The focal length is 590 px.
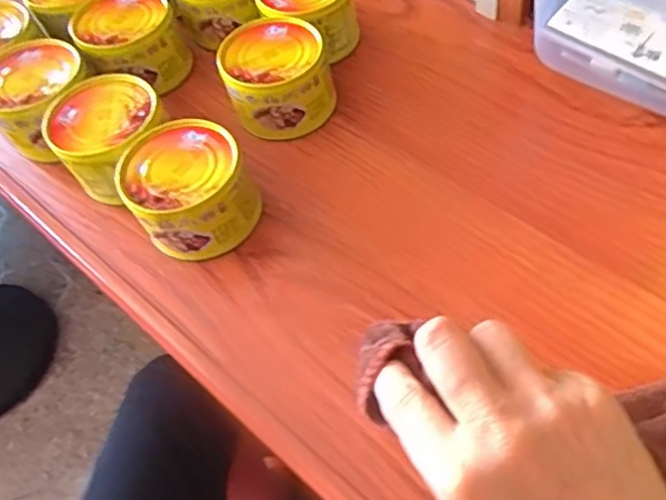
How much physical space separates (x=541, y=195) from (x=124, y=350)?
1.155 metres

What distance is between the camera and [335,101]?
0.425m

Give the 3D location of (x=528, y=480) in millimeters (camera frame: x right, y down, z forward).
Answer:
(66, 77, 196)

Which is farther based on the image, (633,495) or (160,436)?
(160,436)

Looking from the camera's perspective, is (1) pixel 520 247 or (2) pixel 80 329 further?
(2) pixel 80 329

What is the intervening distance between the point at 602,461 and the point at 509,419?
3.6cm

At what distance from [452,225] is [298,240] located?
9.6cm

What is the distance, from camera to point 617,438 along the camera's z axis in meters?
0.206

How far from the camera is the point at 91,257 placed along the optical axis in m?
0.409

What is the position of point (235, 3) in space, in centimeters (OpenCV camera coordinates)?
(-7.3, -18.7, 45.3)

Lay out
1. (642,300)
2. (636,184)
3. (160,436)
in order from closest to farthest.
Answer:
(642,300)
(636,184)
(160,436)

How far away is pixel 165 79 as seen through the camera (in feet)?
1.528

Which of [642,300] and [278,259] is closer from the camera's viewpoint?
[642,300]

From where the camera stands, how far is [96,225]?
16.47 inches

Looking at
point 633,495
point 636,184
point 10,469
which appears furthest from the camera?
point 10,469

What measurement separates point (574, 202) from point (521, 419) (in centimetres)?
20.2

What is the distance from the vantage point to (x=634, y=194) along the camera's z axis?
353mm

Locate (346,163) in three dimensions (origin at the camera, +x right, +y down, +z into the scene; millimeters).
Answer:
(10, -58, 399)

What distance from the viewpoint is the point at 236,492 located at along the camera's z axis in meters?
1.021

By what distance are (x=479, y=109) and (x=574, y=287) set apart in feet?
0.516

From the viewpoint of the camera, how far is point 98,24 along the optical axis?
0.459 metres

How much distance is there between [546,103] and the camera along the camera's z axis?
1.342ft

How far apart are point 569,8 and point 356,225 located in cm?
22.1
